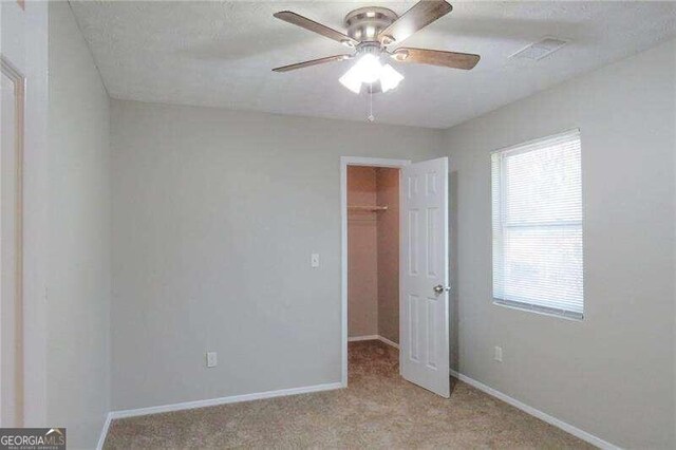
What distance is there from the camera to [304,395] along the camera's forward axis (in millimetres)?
3654

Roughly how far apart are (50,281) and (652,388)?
3.10 metres

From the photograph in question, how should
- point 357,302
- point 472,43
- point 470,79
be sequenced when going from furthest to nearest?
point 357,302
point 470,79
point 472,43

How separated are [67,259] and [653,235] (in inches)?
121

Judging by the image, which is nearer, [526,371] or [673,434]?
[673,434]

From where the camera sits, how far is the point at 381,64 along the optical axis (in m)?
2.07

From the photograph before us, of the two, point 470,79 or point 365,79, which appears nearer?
point 365,79

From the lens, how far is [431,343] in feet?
12.3

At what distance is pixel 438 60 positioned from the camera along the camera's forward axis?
2.04 m

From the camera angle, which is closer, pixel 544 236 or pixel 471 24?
pixel 471 24

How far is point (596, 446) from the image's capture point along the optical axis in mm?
2713

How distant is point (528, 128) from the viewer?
3283 millimetres

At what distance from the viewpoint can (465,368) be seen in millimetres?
3988

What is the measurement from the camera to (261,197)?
12.0ft

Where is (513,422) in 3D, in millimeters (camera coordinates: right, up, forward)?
(1282, -1437, 3088)

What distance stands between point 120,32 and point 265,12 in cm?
81

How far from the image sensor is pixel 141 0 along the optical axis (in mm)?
1915

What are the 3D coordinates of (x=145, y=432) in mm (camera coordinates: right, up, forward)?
(-1356, -1460, 2979)

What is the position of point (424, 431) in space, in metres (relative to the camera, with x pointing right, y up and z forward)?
(0.60, -1.45, 2.97)

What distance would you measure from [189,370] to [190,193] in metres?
1.43

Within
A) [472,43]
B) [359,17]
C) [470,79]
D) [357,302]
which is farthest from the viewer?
[357,302]

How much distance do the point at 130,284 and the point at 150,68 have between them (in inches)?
64.1

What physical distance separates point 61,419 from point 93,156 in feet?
4.85
